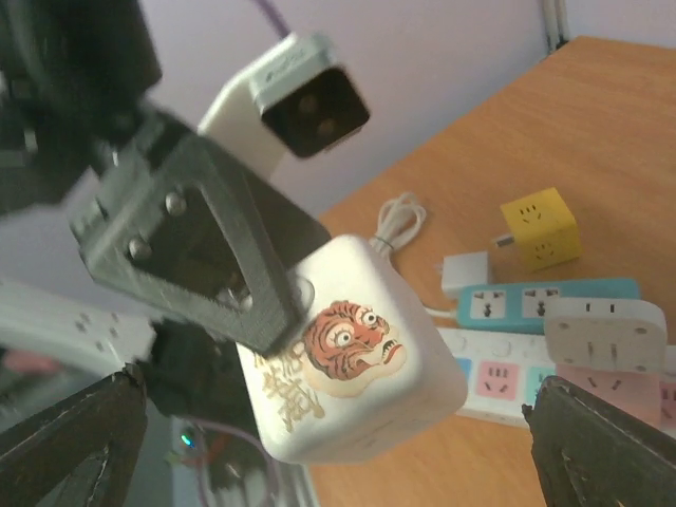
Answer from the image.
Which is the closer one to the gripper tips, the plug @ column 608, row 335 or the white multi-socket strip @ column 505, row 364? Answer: The plug.
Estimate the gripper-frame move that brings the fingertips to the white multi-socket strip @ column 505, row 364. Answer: 150 mm right / 182 mm down / 220 mm forward.
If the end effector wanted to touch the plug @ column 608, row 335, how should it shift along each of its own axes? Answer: 166 mm right / 85 mm down / 135 mm forward.
